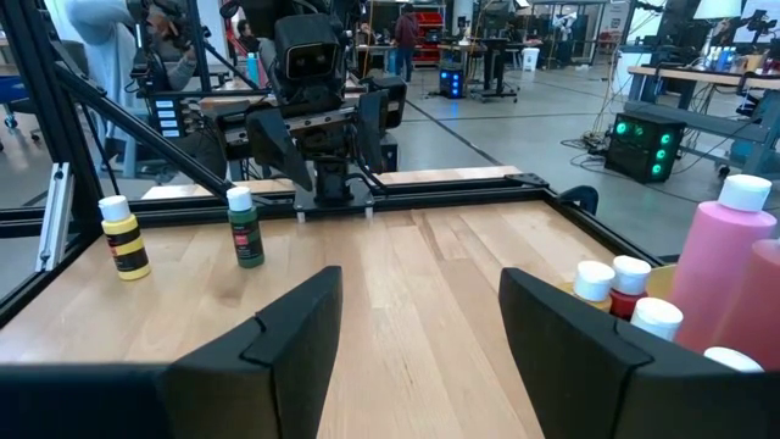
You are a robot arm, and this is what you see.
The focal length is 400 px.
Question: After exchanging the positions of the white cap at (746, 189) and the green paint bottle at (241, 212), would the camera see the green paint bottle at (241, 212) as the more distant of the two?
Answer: No.

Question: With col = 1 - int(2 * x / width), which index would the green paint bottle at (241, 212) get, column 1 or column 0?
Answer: Column 1.

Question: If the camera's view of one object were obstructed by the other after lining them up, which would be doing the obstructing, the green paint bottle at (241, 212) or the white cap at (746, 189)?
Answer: The white cap.

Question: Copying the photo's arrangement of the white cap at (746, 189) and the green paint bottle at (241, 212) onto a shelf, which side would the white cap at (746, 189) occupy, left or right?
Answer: Right.

